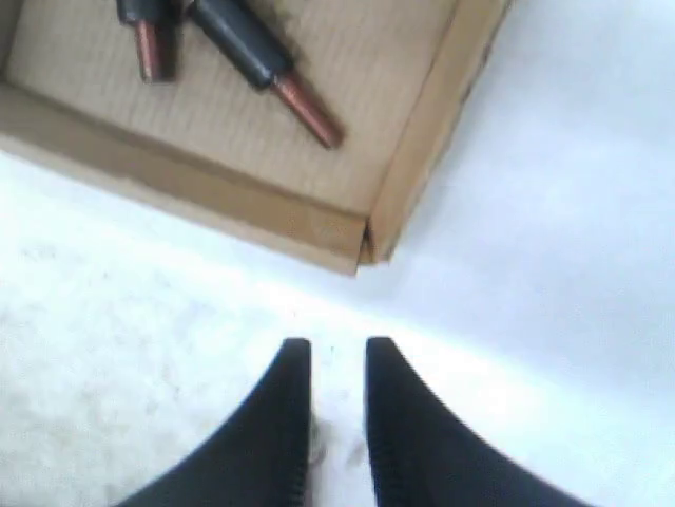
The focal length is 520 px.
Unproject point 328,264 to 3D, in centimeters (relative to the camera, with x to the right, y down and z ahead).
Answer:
(-0.3, 1.1, 16.2)

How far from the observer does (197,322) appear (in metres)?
0.21

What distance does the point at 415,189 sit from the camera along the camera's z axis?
0.16 m

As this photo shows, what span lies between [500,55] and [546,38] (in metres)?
0.02

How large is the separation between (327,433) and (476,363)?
6.9 cm

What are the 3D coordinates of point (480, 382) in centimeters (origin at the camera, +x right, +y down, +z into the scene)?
(5.7, 6.1, 20.9)

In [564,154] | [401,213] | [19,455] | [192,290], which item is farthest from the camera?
[19,455]

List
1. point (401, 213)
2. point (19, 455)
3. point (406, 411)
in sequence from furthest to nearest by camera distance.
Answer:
point (19, 455) > point (401, 213) > point (406, 411)

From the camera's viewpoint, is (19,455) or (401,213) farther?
(19,455)

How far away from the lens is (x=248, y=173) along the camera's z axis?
0.20 meters

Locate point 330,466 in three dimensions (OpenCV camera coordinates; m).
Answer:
(-0.003, 0.101, 0.221)

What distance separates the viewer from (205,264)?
0.21 m

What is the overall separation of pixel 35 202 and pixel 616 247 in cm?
22.5

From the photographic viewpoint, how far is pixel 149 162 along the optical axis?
7.11 inches

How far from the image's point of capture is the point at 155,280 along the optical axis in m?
0.21

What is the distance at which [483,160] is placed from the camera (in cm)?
19.2

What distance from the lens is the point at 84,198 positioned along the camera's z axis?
0.672ft

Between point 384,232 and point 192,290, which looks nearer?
point 384,232

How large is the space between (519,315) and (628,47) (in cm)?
10.3

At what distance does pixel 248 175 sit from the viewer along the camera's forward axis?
7.74 inches

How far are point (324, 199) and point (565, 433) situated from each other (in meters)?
0.14
